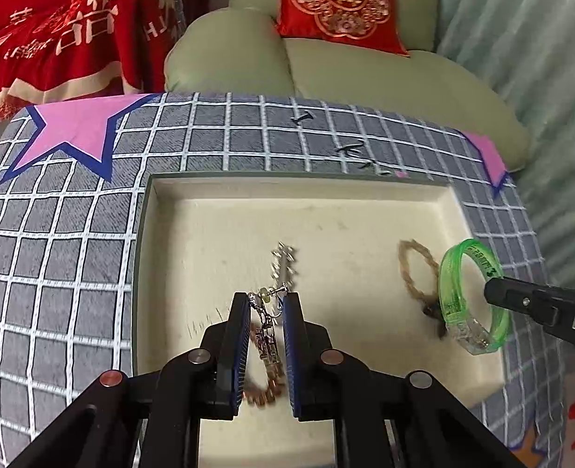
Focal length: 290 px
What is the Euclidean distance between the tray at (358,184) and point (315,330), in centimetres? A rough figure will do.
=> around 18 centimetres
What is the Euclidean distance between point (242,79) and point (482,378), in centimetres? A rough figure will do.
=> around 54 centimetres
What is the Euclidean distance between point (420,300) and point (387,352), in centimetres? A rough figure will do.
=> around 6 centimetres
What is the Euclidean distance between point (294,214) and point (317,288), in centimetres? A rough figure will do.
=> around 7 centimetres
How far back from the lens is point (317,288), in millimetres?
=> around 215 millimetres
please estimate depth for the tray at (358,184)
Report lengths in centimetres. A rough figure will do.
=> around 24 centimetres
